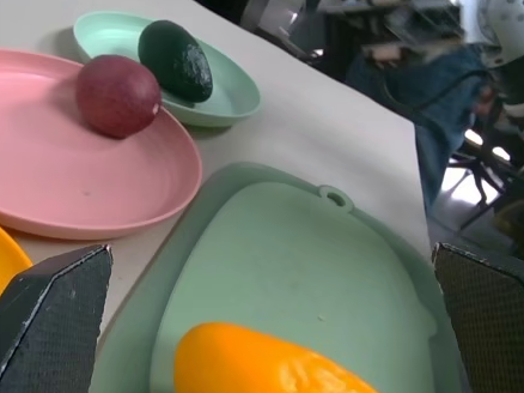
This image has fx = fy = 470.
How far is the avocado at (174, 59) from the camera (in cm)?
41.6
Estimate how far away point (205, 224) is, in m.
0.310
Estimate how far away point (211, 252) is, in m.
0.290
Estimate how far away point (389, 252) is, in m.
0.384
